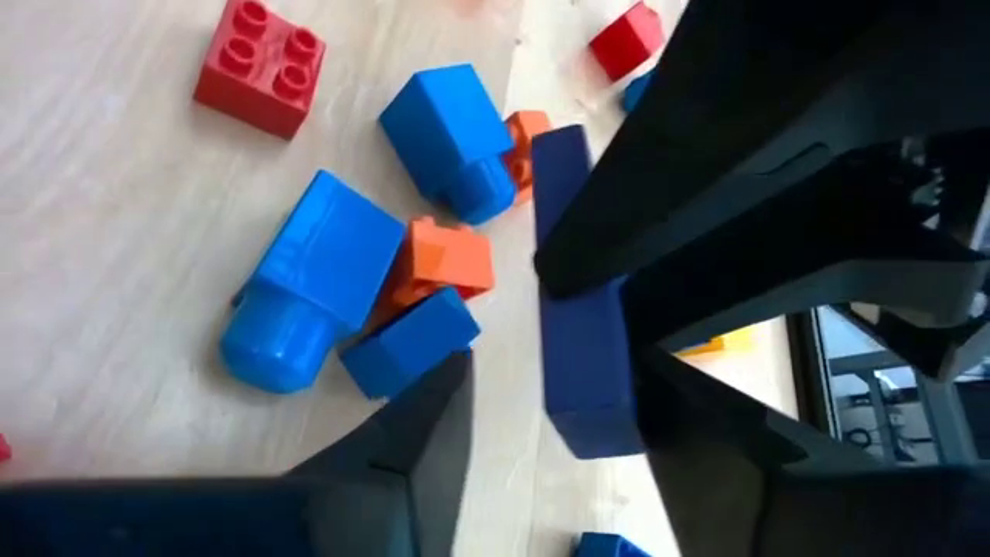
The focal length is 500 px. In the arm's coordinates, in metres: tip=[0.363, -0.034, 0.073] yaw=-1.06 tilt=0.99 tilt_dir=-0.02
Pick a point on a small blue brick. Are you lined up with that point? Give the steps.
Small blue brick: pixel (435, 331)
Going straight down, the gripper lands at: (546, 366)
Offset right in the picture ≈ -0.001 m
Offset up in the picture ≈ 0.021 m
Picture right, in the arm's axes = (cos(yaw), sin(yaw)) = (cos(-1.06), sin(-1.06)) = (0.489, -0.872)
Picture up, in the arm's axes = (-sin(yaw), cos(yaw)) = (0.872, 0.489)
Move = offset right × picture right + offset up × picture up = -0.001 × (0.489, -0.872) + 0.021 × (0.872, 0.489) = (0.018, 0.011) m
New position = tip + move = (0.363, -0.034) + (0.018, 0.011) = (0.381, -0.023) m
Length of the move = √(0.018² + 0.011²) = 0.021 m
Lined up (within 0.02 m)? 0.021 ≥ 0.02, so no
